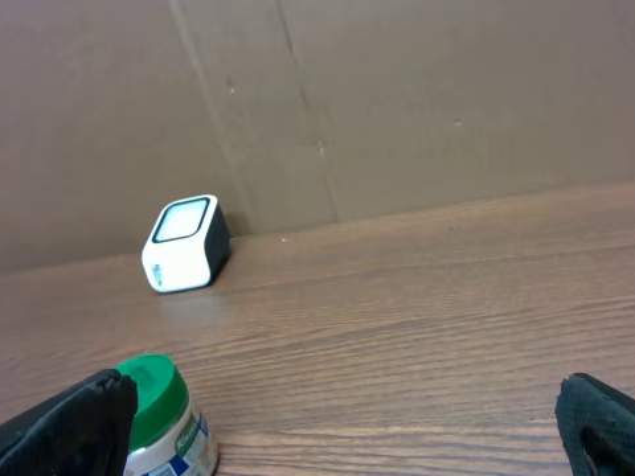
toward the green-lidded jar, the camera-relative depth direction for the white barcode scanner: closer
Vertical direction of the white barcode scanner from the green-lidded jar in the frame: up
